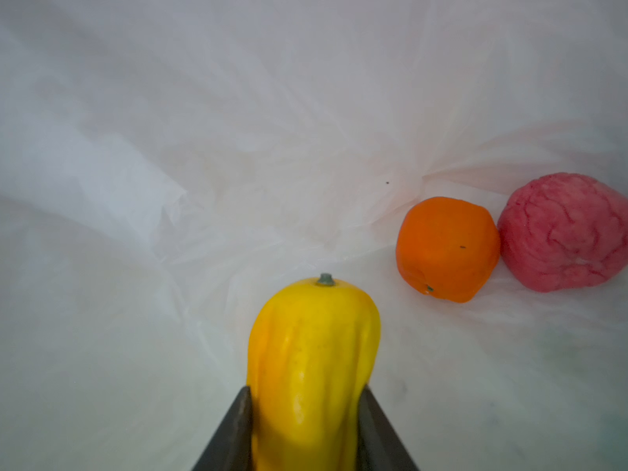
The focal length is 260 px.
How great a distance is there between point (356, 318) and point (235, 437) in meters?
0.046

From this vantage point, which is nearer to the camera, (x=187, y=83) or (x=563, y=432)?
(x=563, y=432)

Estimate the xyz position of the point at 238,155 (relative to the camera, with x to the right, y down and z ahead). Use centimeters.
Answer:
(-10.9, -10.5, 37.8)

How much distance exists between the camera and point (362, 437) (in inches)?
2.91

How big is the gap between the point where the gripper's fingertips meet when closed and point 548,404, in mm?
166

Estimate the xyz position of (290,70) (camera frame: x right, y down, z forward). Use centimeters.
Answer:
(-3.1, -19.5, 34.5)

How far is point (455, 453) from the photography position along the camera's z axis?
165 millimetres

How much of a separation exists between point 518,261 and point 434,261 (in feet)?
0.173

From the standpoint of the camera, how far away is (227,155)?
0.379m

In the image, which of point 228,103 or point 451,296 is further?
point 228,103

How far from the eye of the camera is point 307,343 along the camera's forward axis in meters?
0.074

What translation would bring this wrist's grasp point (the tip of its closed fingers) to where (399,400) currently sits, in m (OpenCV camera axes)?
(0.069, 0.061, 0.104)

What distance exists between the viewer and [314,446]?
0.068 metres

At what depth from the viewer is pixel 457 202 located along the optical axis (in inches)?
7.92

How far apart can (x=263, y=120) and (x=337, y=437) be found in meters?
0.362

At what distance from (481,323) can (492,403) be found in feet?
0.167

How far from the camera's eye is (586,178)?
17.3cm

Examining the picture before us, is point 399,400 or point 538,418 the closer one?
point 538,418

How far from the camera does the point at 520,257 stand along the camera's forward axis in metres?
0.182

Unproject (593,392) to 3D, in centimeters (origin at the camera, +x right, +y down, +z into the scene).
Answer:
(16.2, 8.5, 15.5)

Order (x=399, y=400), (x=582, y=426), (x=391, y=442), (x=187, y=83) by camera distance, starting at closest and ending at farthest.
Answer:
1. (x=391, y=442)
2. (x=582, y=426)
3. (x=399, y=400)
4. (x=187, y=83)

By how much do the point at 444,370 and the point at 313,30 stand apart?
36.1 centimetres

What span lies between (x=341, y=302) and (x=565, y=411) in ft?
0.570

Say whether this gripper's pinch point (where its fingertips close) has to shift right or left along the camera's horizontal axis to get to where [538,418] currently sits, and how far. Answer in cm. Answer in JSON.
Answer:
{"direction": "right", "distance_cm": 13.9}

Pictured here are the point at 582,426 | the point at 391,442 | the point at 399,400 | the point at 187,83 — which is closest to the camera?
the point at 391,442

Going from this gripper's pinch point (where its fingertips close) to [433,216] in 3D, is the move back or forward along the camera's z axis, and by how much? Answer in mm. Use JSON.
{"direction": "forward", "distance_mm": 107}

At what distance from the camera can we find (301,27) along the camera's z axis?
328 mm
